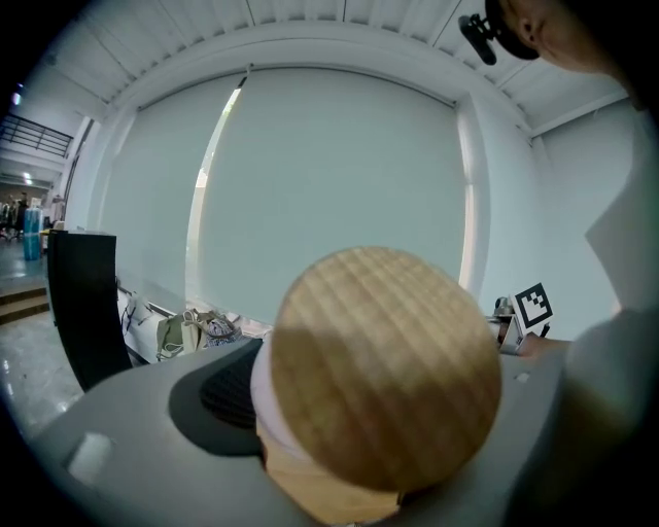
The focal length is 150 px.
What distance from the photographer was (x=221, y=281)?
0.860m

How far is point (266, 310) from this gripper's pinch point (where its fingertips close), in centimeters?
88.3

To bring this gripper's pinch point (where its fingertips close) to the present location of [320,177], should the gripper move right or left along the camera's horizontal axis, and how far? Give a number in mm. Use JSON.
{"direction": "left", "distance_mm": 59}

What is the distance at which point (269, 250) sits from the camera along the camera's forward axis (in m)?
0.840

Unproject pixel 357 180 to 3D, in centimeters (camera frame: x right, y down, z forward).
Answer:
(15.7, -45.6, 80.9)

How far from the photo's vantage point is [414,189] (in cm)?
80.8

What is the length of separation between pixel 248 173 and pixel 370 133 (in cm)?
78.2

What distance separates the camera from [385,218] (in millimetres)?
817

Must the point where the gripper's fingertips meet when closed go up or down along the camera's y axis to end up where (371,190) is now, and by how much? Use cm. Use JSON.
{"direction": "up", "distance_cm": 45.0}

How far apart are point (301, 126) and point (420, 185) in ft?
2.692

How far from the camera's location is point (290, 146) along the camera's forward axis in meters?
0.789

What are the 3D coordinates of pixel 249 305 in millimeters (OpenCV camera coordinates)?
(-487, 265, 868)

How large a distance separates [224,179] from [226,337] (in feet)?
2.985

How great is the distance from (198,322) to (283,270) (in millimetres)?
582

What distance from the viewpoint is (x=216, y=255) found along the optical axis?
84.3 cm

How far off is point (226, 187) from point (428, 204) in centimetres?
123.8

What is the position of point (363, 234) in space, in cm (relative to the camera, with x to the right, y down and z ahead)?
(18.4, -14.9, 82.3)

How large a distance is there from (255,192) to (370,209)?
2.164 feet

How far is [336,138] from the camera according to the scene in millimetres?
788

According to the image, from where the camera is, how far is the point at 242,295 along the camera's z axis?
0.865 m

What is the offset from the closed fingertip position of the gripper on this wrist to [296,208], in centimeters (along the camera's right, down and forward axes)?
(-19.4, -34.7, 71.0)

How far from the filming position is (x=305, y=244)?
83.4cm
